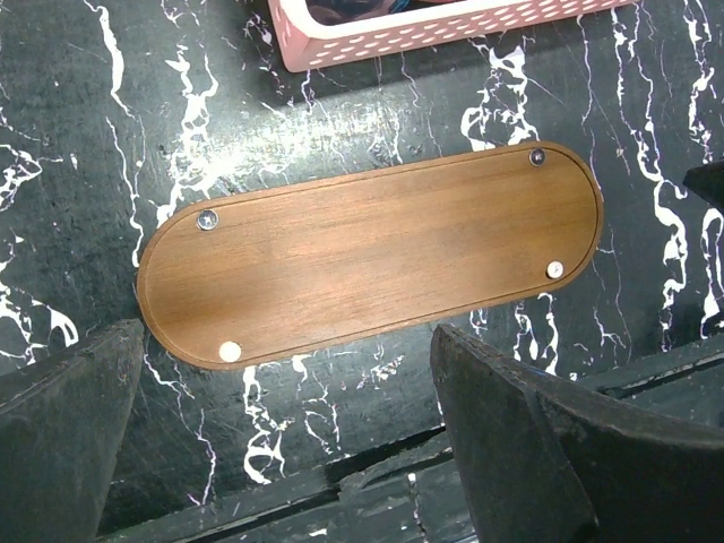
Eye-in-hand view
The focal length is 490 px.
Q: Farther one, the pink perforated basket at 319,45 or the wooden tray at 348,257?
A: wooden tray
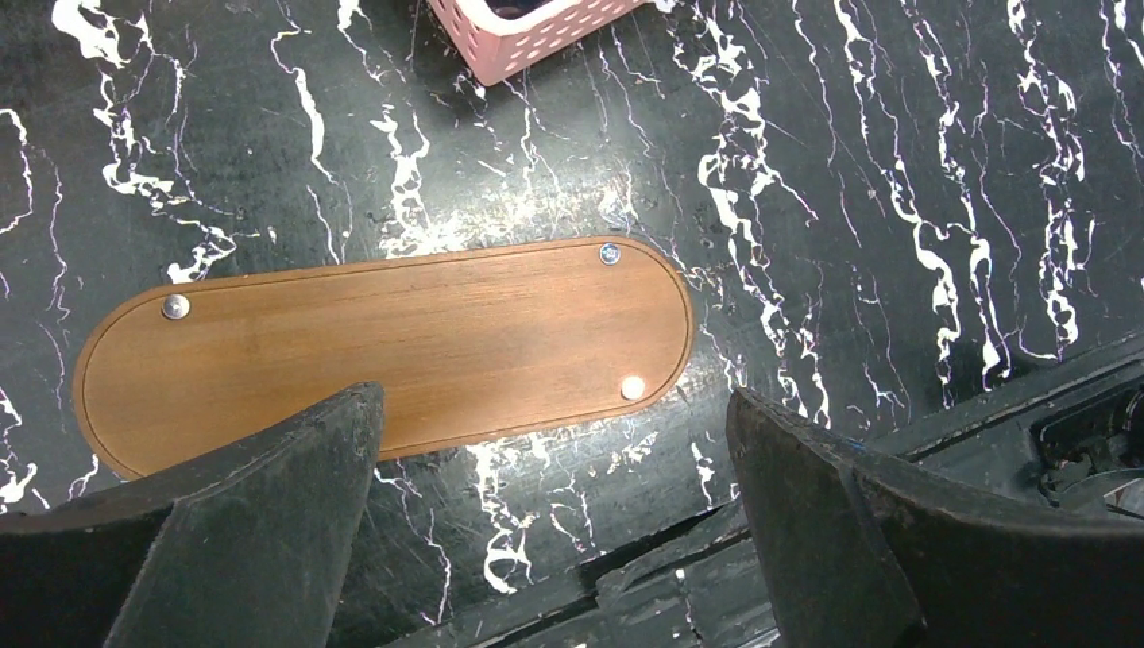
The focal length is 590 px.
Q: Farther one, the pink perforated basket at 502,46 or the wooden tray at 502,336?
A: wooden tray
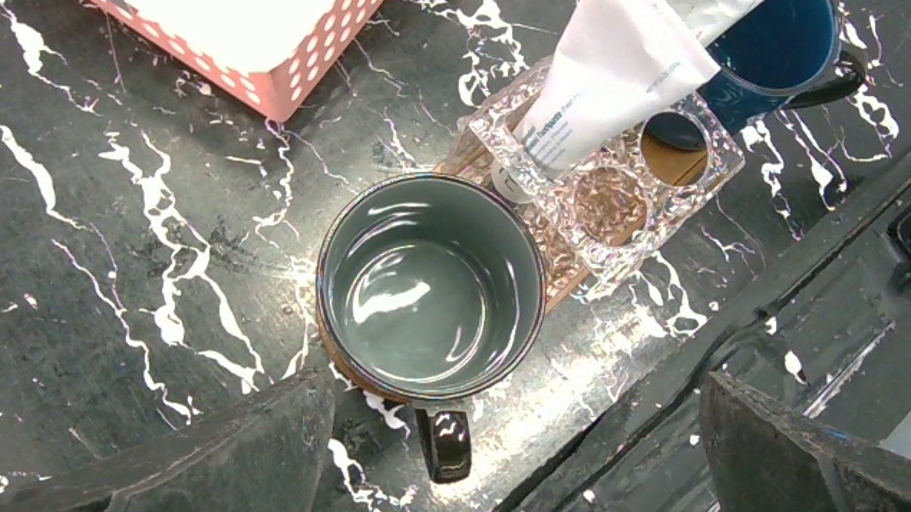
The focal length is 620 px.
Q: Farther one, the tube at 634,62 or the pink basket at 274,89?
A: pink basket
